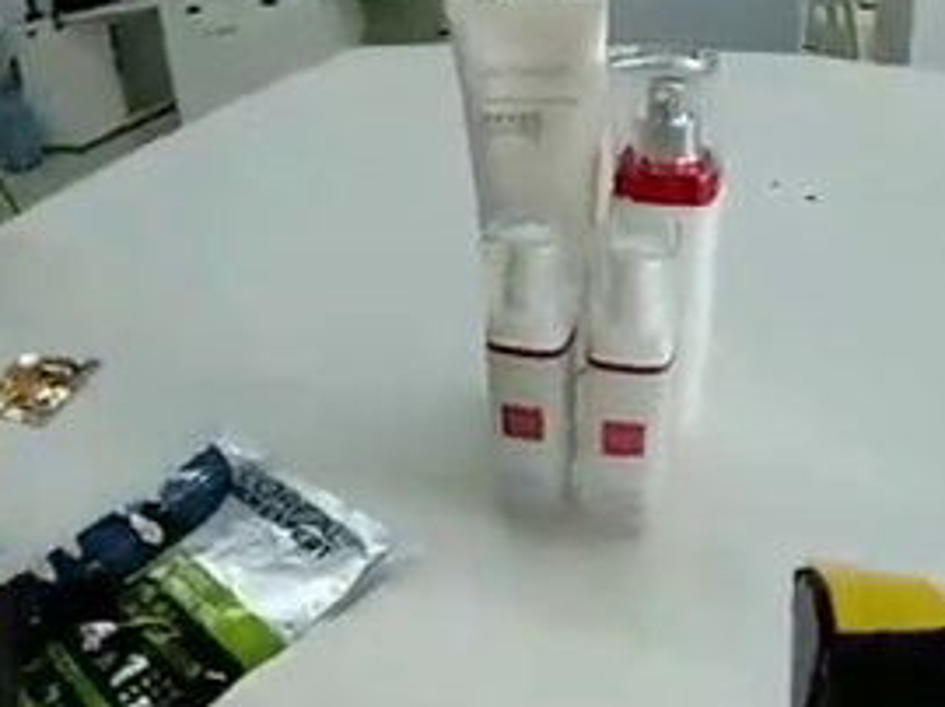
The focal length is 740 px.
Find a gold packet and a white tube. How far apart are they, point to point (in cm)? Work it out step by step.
Gold packet: at (33, 386), depth ≈ 39.5 cm
White tube: at (530, 54), depth ≈ 25.7 cm
Gap across the image ≈ 30.6 cm
Depth gap = 39.5 − 25.7 = 13.8 cm
Distance = √(gap across the image² + depth gap²) = √(30.6² + 13.8²) = 33.6 cm
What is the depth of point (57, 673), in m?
0.216
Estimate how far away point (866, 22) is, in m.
2.527
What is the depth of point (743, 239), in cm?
46.3
